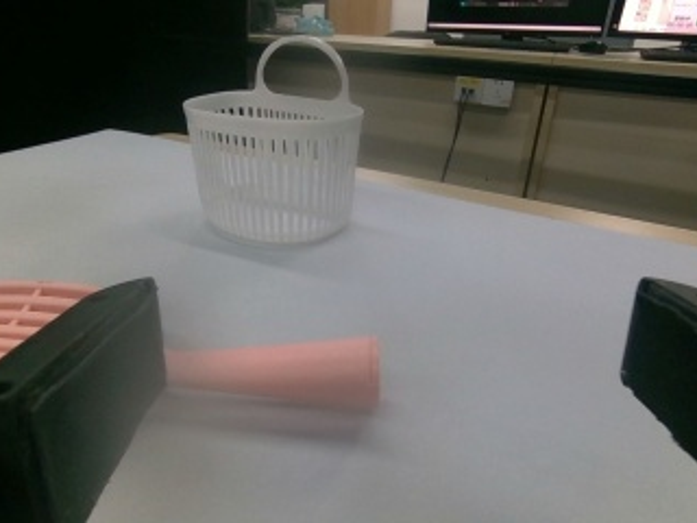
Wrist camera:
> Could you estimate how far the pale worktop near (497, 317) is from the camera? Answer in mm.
279
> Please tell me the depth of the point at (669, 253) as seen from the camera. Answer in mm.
356
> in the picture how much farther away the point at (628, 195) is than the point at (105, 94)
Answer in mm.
211
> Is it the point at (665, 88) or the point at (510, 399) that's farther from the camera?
point at (665, 88)
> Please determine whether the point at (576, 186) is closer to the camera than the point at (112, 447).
No.
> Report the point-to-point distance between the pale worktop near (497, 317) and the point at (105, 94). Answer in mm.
1185
